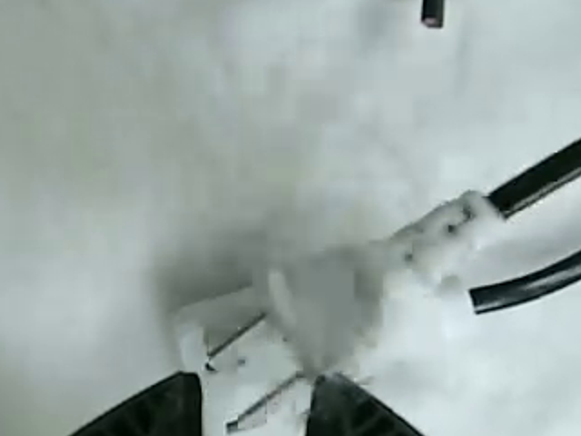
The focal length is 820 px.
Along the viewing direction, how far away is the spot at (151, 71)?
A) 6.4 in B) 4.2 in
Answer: A) 6.4 in
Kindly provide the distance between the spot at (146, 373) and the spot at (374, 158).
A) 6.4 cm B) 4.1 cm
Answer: A) 6.4 cm
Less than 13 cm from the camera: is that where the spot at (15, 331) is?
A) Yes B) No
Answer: B) No
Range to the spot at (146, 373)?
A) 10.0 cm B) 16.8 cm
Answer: B) 16.8 cm
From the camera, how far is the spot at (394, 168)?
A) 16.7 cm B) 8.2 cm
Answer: A) 16.7 cm
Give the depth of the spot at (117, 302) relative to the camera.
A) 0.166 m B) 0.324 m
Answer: A) 0.166 m
